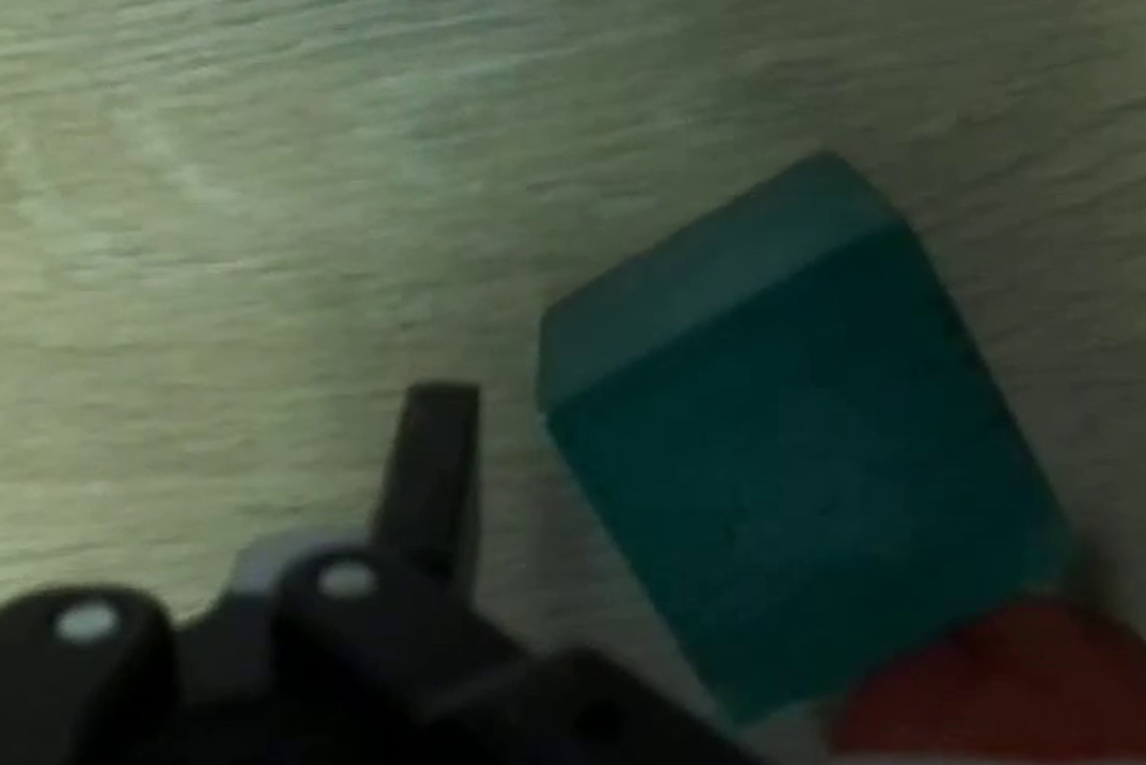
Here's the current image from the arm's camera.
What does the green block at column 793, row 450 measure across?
4.8 cm.

